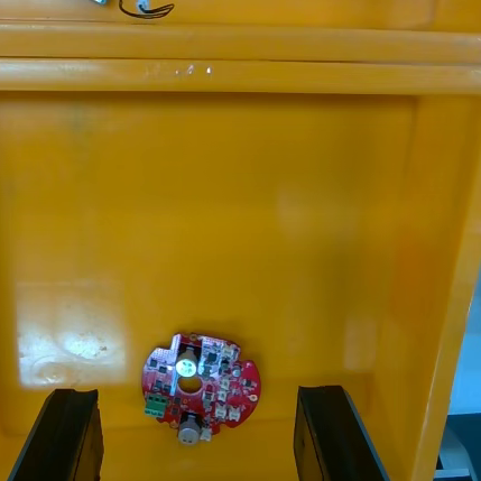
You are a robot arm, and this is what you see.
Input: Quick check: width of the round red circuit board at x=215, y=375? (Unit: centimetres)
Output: 9.0 cm
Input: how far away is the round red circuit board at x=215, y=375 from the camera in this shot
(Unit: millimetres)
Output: 330 mm
